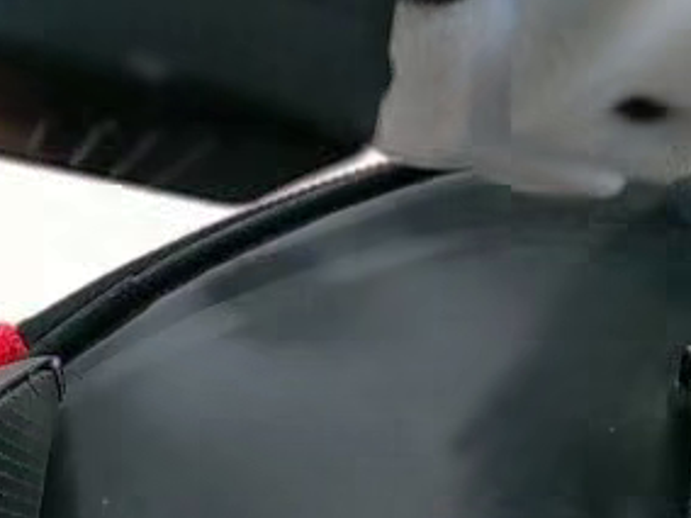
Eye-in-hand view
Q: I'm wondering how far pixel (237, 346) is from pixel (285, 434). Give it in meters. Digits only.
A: 0.013
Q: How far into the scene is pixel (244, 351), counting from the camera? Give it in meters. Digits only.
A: 0.112
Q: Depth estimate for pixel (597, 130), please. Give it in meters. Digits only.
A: 0.064
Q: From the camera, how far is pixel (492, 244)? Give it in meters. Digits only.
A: 0.120
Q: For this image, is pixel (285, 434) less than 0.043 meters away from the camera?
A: no
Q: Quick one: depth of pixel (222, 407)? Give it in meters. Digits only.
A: 0.107
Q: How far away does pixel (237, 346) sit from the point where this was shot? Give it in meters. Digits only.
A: 0.112
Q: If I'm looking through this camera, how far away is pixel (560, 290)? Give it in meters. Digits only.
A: 0.117
